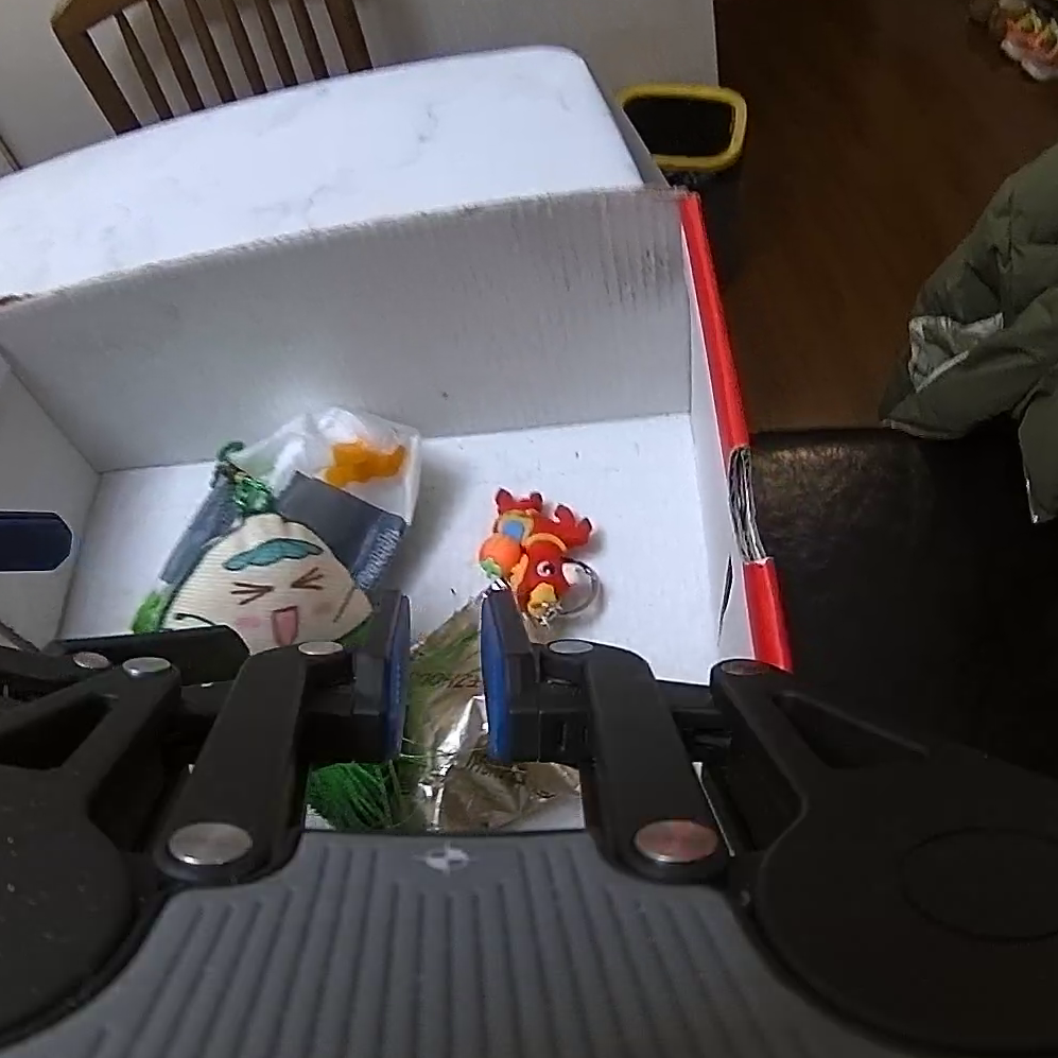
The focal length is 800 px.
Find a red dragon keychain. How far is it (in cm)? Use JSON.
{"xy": [532, 543], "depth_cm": 26.7}
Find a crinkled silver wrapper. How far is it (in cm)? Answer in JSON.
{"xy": [461, 792], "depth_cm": 19.5}
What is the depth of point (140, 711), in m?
0.075
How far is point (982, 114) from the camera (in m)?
1.467
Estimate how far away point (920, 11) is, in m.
1.785
